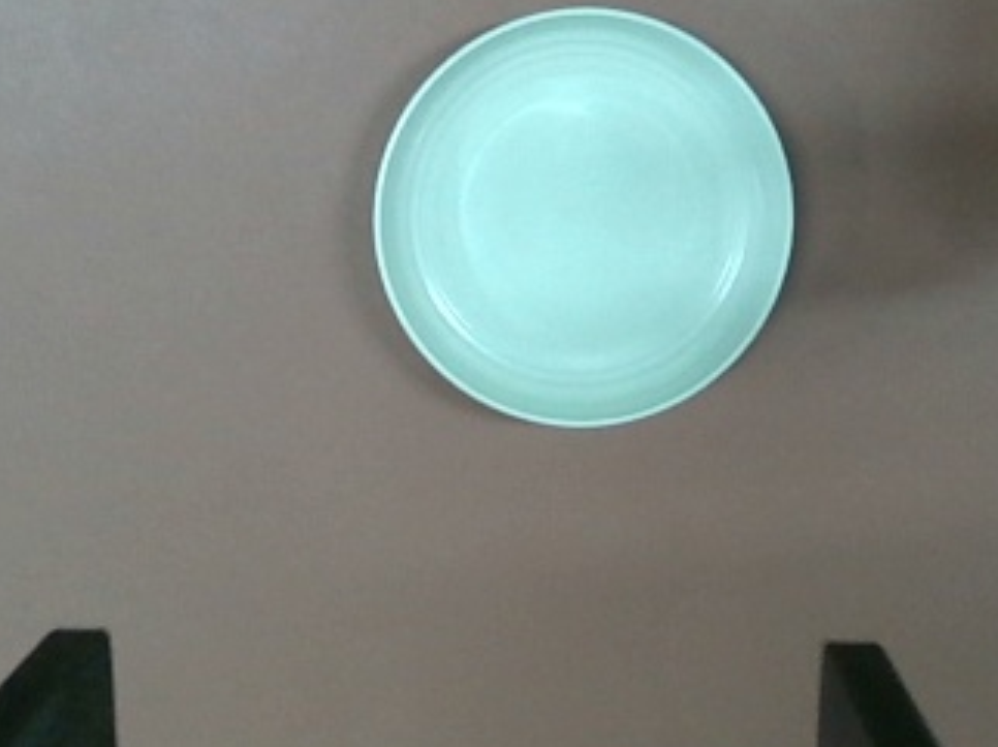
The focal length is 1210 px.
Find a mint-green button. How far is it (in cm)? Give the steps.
Pixel: (584, 203)
Opposite edges: (584, 10), (584, 426)
Apparent size = 426 - 10 = 416 px
Real size ~ 19.1 cm
Distance = focal length * real size / apparent size = 1210 * 19.1 / 416 = 55.6 cm
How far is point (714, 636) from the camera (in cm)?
59.7
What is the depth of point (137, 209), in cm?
56.0
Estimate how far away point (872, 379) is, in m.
0.576
